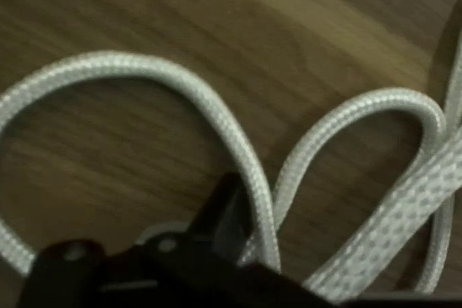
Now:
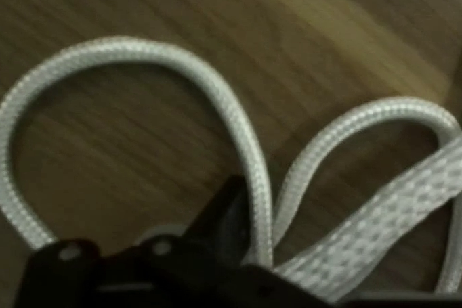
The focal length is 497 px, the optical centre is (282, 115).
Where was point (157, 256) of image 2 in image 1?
on the gripper
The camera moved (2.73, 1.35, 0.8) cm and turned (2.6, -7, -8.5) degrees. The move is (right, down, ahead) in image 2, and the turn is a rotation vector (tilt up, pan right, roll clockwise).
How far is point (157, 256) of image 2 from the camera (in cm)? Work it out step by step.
In image 1: it moves with the camera, so can't triangulate
Depth ≈ 11.2 cm
